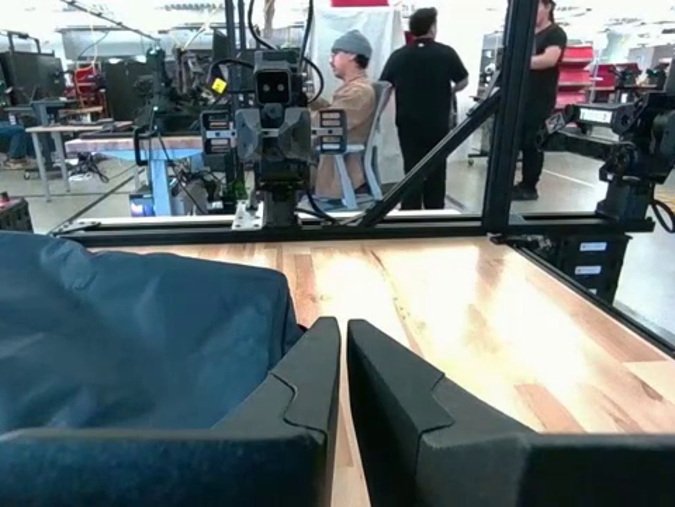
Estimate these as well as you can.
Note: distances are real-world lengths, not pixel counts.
[request] How far would I have to move to get from the spot at pixel [573, 337] to the spot at pixel [253, 124] in a straight line?
[reply] 0.423 m
[request] what is distance between the spot at pixel [589, 228] and the spot at pixel [623, 461]
[reply] 0.901 m
[request] Guess how far the spot at pixel [589, 228] is from the lens.
[reply] 0.831 m
[request] I'm wondering how far the spot at pixel [577, 392] is from the spot at pixel [419, 442].
[reply] 0.398 m
[request] Tell me the distance from the viewpoint to the spot at pixel [573, 337].
[reply] 0.487 m
[request] What's the depth of the spot at pixel [266, 333] in this frame?
[reply] 0.337 m
[request] What's the distance from my viewpoint to the spot at pixel [577, 392]?
[reply] 0.398 m
[request] what is distance of the spot at pixel [623, 461] to the camera
[reply] 0.036 m
